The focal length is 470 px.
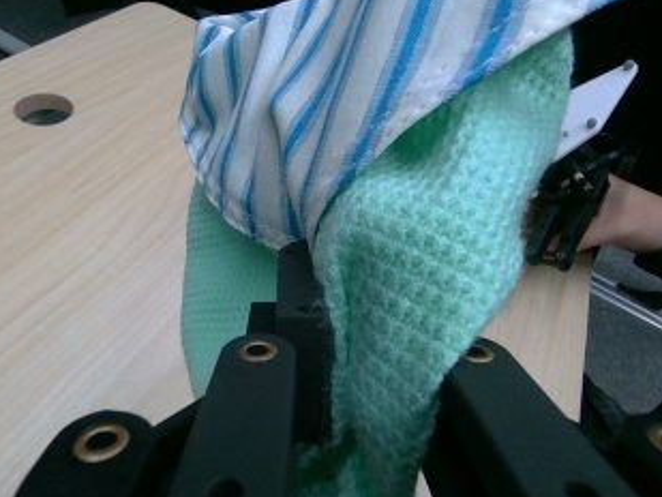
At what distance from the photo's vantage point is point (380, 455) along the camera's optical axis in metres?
0.08

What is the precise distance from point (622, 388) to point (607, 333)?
0.17 m

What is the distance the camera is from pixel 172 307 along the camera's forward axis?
0.32 m

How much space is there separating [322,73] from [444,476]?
0.246ft

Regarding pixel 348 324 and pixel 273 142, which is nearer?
pixel 348 324

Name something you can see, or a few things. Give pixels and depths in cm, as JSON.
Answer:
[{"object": "green cloth", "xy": [442, 236], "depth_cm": 7.2}]

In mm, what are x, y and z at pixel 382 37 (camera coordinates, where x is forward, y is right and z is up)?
(81, 9, 37)

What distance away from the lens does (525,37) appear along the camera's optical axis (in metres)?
0.07

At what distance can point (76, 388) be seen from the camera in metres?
0.27

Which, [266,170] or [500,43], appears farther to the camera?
[266,170]

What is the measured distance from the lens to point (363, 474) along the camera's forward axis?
0.279ft

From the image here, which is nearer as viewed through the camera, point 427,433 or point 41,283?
point 427,433

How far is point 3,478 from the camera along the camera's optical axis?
23.0 cm

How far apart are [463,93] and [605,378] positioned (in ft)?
4.73

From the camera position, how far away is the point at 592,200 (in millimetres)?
379

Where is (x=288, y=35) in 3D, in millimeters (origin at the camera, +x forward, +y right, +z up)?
(107, -10, 50)

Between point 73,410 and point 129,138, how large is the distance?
0.25m

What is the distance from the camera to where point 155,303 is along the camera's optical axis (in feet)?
1.04
